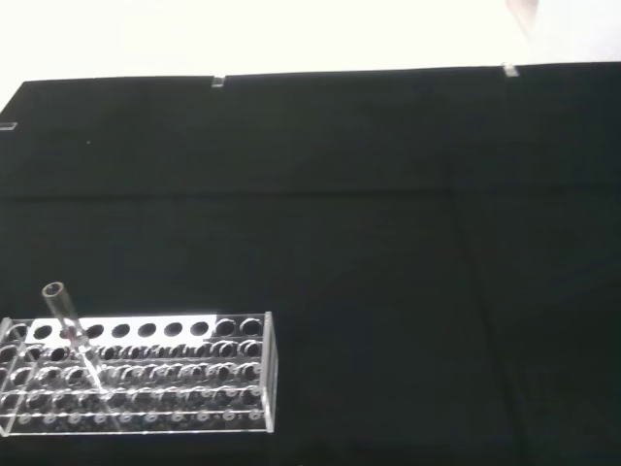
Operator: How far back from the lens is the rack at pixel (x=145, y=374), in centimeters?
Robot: 54 cm, roughly.
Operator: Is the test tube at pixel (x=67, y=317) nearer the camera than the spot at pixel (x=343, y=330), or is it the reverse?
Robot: The test tube at pixel (x=67, y=317), it seems.
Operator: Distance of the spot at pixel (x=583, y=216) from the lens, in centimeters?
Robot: Maybe 74 cm.
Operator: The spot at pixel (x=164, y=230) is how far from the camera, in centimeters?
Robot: Close to 74 cm.
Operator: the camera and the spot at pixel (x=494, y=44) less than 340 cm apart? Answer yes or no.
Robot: Yes
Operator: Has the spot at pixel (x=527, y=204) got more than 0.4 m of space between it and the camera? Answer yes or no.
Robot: Yes
